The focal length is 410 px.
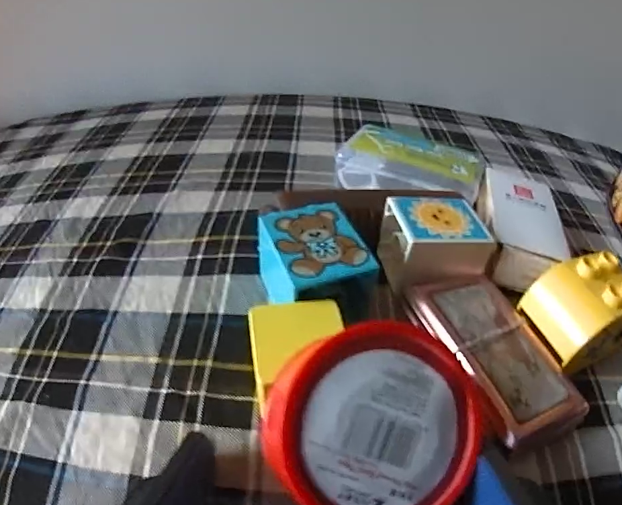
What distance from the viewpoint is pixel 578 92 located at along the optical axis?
339mm

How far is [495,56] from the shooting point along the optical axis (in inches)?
13.02

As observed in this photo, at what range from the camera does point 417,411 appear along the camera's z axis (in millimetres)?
91

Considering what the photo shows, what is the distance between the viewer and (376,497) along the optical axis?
0.08 metres

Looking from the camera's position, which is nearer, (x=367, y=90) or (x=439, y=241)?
(x=439, y=241)

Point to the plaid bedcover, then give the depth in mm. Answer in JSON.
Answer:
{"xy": [11, 303], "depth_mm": 161}

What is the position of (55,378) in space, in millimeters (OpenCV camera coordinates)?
(-100, 43, 132)

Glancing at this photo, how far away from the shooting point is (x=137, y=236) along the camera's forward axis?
0.646ft

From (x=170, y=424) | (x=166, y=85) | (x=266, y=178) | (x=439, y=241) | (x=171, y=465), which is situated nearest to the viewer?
(x=171, y=465)

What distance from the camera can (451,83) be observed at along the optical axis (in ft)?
1.16

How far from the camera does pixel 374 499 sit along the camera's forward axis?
0.08 metres

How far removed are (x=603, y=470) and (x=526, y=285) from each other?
89 mm

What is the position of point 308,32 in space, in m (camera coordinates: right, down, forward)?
(-0.005, -0.198, 0.330)

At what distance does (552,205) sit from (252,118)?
0.739 ft

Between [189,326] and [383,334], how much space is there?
88 millimetres

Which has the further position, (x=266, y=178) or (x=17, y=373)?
(x=266, y=178)

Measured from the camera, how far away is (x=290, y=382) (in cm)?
8.8

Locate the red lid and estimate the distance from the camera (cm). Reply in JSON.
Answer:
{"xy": [371, 428], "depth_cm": 8.8}

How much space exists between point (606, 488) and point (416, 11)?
0.37m
